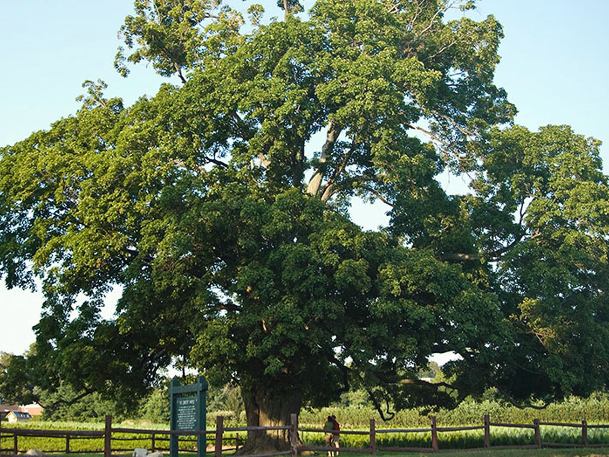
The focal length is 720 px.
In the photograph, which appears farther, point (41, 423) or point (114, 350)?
point (41, 423)

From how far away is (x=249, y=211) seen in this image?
2154cm

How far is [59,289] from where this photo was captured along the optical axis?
923 inches

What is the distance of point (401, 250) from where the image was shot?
22.9 m

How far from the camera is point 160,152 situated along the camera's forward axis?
77.6 ft

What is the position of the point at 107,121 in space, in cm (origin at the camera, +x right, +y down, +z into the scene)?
(-740, -403, 2668)

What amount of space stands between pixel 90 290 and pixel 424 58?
1502 cm

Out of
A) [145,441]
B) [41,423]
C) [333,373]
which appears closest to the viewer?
[333,373]

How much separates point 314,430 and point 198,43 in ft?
49.3

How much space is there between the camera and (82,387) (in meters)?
23.4

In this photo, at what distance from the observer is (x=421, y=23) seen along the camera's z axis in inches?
1094

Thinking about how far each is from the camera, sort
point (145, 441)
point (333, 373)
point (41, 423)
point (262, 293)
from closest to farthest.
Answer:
point (262, 293) → point (333, 373) → point (145, 441) → point (41, 423)

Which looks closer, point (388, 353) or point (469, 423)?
point (388, 353)

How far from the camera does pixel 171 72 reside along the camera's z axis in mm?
29131

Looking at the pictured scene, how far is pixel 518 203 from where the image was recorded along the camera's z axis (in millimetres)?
25790

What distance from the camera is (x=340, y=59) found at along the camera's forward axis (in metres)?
24.0

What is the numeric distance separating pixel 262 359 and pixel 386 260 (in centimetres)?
482

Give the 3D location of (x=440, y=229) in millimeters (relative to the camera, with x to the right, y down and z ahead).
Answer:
(4824, 23, 25852)

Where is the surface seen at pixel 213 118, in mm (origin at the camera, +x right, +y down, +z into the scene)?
(-3142, -3797, 24635)

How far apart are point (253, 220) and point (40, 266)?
7.71 metres

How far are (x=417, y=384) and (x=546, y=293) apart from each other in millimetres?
5737

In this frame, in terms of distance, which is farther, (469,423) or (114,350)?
(469,423)

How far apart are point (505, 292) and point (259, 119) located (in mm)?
10409
